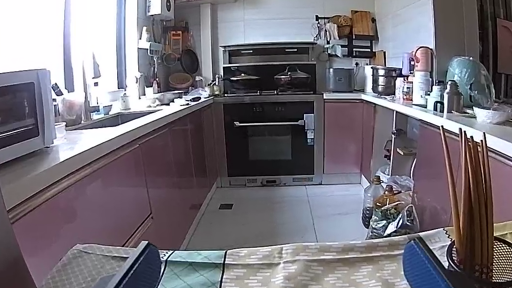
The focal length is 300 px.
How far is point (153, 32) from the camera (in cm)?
225.0
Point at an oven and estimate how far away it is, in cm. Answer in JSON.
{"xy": [272, 135], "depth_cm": 247.5}
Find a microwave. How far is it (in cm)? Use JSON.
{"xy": [29, 95], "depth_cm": 62.8}
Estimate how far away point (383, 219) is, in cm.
142.3
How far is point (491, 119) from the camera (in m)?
0.979
